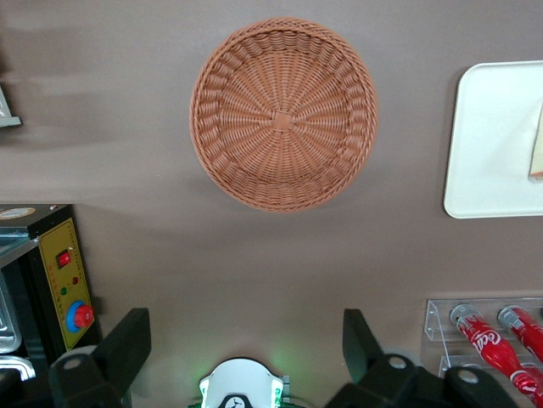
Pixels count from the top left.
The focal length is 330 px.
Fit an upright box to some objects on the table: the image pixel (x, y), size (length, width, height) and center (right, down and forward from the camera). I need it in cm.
1. brown wicker basket: [283, 115]; [28.7, 28.5, 5.2]; [1.9, -13.4, 54.2] cm

